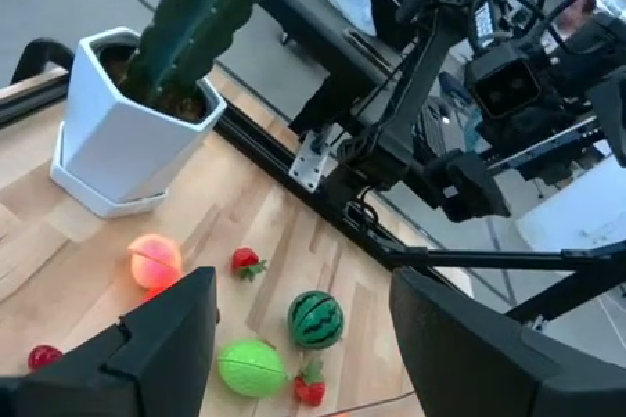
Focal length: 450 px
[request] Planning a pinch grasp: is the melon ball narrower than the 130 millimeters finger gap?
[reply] yes
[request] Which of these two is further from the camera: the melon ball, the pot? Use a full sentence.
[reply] Of the two, the melon ball and the pot, the farther is the melon ball.
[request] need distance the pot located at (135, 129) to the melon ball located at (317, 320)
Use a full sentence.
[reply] The straight-line distance between the pot and the melon ball is 267 millimeters.
